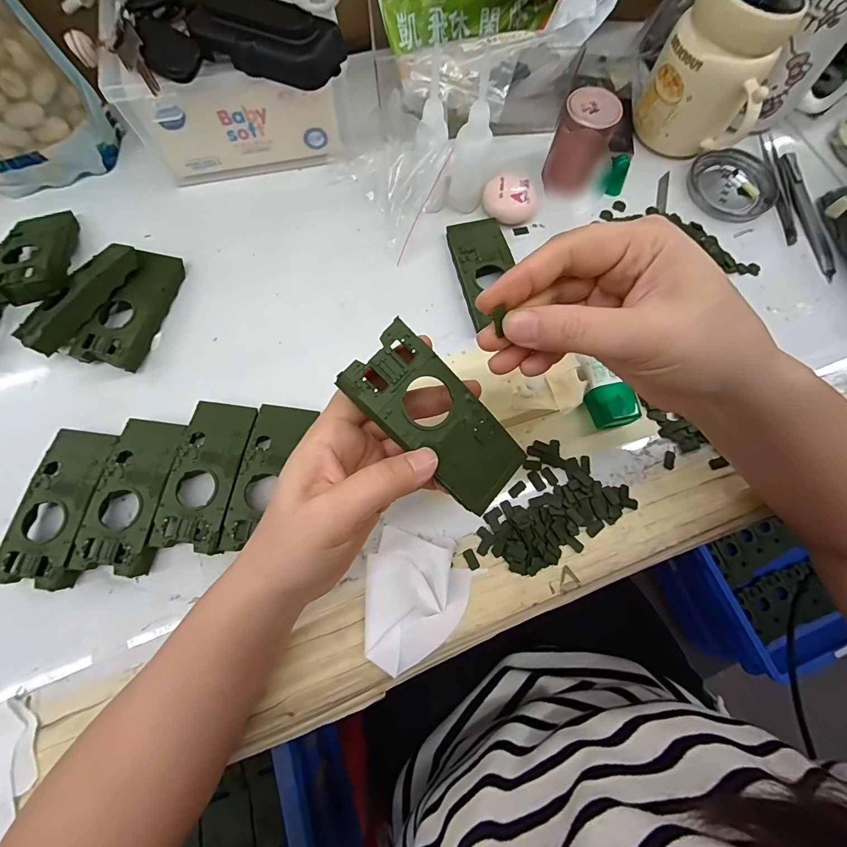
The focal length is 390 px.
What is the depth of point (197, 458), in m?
0.271
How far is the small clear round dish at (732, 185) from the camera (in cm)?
36.8
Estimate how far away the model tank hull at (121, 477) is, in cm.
27.5
